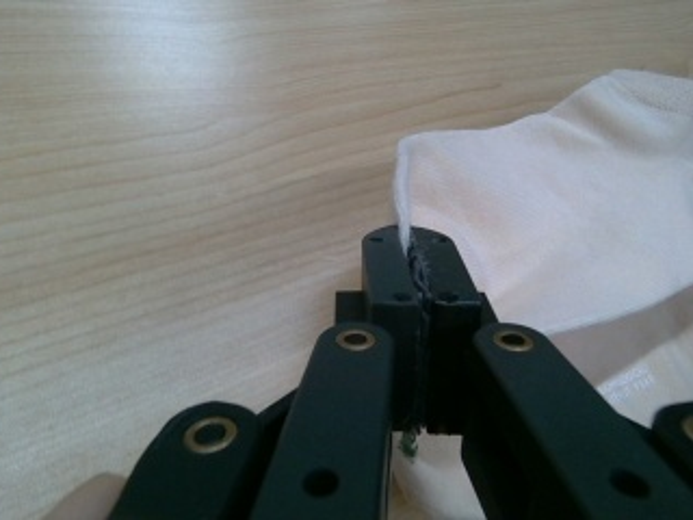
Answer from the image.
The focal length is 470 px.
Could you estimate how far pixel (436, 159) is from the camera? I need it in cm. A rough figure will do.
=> 16 centimeters
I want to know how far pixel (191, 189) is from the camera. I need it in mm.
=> 167 millimeters
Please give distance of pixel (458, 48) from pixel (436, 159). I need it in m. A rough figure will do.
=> 0.14 meters
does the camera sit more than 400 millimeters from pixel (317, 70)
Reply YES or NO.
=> NO
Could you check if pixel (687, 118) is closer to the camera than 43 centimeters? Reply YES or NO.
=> YES
